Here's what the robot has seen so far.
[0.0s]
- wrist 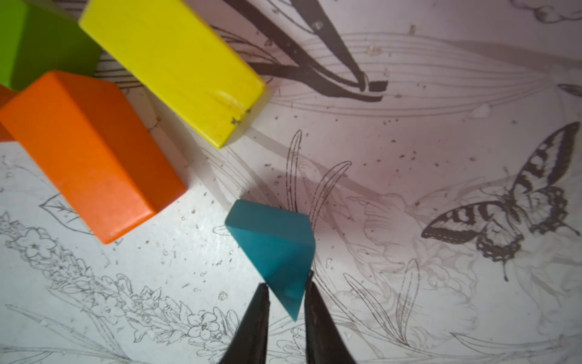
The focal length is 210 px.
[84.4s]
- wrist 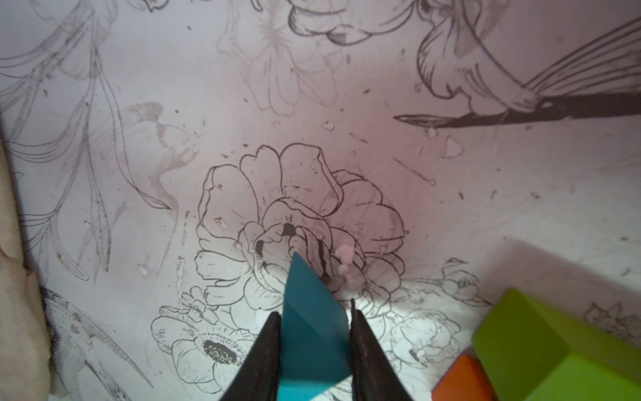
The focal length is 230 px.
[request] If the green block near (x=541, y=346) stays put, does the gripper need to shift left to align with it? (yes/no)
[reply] No
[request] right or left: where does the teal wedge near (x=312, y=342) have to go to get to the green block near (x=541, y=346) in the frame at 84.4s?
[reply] right
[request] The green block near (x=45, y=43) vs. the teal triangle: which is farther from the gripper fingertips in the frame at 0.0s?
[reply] green block
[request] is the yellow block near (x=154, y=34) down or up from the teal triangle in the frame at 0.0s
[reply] up
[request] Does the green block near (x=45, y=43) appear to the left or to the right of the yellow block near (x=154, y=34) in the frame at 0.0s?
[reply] left
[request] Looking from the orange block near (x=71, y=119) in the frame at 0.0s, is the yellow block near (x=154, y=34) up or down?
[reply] up
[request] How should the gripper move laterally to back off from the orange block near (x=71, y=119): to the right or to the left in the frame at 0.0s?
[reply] right
